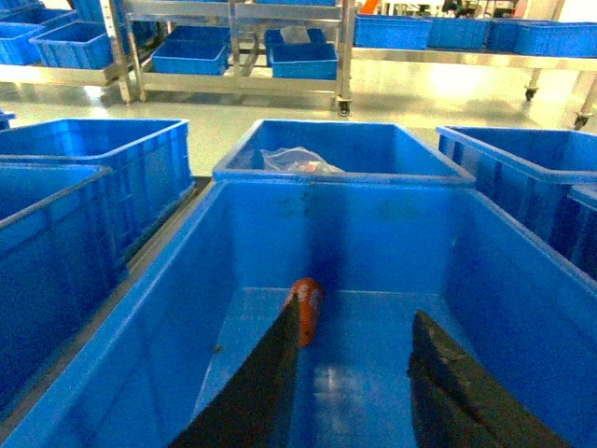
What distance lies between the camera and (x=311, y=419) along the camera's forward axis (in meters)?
0.345

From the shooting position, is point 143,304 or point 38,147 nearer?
point 143,304

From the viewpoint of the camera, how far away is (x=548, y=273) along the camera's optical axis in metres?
0.295

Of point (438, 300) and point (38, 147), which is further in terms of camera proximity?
point (38, 147)

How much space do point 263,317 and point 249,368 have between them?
1.315 ft

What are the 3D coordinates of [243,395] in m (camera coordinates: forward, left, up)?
(0.067, 0.011, -0.029)

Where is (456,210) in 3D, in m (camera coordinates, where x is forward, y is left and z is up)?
(0.461, -0.185, 0.027)

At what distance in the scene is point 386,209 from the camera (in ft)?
1.544

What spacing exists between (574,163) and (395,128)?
16.02 inches

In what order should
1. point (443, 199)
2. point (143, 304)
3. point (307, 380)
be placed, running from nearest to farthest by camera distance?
point (143, 304), point (307, 380), point (443, 199)

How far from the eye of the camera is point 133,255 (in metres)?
0.603

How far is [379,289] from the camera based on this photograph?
0.517 metres

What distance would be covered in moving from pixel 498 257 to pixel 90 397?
0.357m

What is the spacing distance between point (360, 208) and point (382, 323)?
0.477 feet

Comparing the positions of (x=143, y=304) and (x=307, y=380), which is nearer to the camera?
(x=143, y=304)

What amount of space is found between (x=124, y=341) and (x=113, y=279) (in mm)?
347

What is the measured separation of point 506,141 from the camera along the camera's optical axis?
0.855 m

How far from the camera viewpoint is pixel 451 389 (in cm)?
7.4

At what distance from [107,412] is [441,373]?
182 millimetres

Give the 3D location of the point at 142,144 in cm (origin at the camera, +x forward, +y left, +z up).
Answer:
(65.0, 28.4, 15.4)

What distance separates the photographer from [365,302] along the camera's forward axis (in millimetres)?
497

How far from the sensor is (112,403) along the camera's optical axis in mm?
194

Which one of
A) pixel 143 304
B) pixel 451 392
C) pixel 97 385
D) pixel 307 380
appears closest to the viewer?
pixel 451 392
